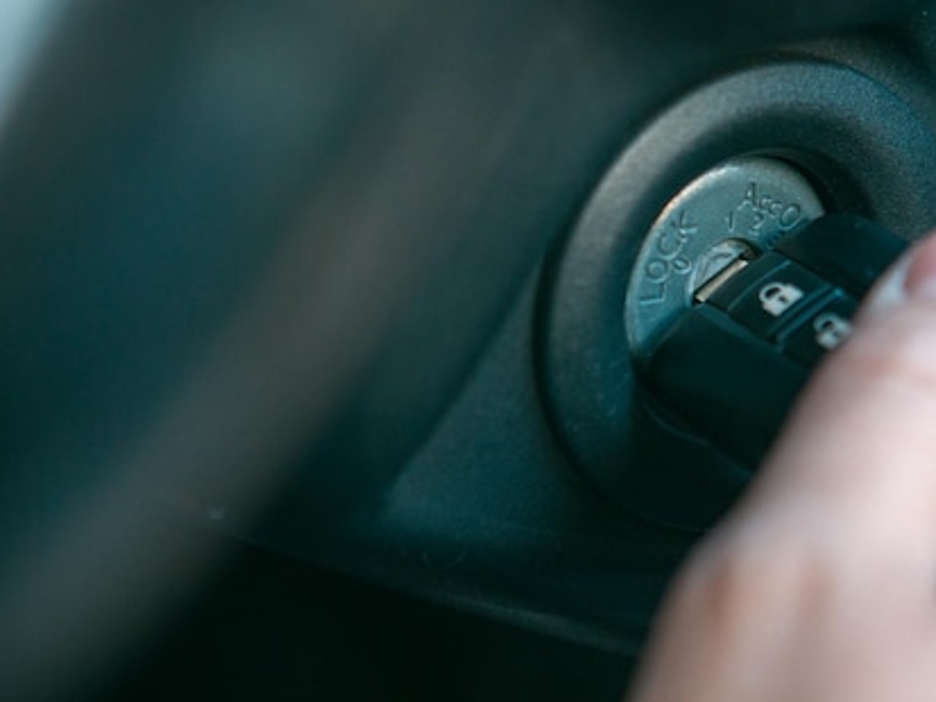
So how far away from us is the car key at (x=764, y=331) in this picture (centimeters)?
~29.6 cm
